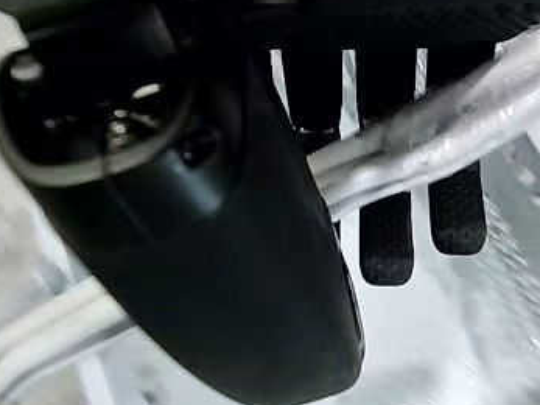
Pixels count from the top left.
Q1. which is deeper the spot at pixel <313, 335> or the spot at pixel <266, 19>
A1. the spot at pixel <313, 335>

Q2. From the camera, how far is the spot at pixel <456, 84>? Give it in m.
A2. Roughly 0.09 metres from the viewpoint.

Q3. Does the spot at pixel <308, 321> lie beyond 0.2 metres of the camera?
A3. Nope.

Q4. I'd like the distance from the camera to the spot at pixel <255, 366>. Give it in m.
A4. It's 0.09 metres away.

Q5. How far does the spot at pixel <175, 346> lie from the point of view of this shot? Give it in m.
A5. The depth is 0.08 metres.

